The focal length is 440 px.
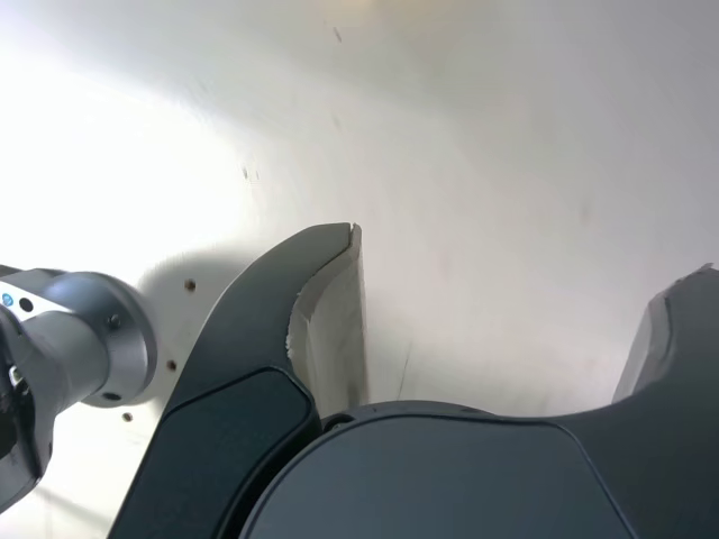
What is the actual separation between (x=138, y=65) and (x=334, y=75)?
12.4 centimetres

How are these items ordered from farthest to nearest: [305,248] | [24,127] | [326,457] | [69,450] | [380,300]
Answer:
1. [69,450]
2. [24,127]
3. [380,300]
4. [305,248]
5. [326,457]

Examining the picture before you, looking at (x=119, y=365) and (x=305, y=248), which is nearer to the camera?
(x=305, y=248)

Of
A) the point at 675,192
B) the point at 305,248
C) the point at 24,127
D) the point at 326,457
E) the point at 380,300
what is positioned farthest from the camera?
the point at 24,127

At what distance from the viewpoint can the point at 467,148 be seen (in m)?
0.230

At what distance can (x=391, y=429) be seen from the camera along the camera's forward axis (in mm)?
61

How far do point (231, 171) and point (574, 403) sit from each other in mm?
246

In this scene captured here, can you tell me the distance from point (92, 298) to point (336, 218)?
185 millimetres

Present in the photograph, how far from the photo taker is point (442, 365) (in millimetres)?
268

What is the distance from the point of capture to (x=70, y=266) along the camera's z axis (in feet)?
1.044

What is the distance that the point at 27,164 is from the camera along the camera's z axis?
30.4 cm

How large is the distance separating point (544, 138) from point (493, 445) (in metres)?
0.201

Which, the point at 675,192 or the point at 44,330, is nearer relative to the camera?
the point at 675,192

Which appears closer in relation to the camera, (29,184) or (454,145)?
(454,145)

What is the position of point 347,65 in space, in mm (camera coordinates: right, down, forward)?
(-5, -110, 234)

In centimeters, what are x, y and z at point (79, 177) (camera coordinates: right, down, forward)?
(-18.9, -6.3, 29.6)

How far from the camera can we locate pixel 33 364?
249mm

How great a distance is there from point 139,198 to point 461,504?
29.3 cm

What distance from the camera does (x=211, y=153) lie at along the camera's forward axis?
267mm

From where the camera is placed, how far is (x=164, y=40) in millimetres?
256

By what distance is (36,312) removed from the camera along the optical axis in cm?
30.3

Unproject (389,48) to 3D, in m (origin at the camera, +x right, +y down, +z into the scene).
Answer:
(0.017, -0.115, 0.227)

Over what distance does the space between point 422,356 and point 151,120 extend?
0.223 metres
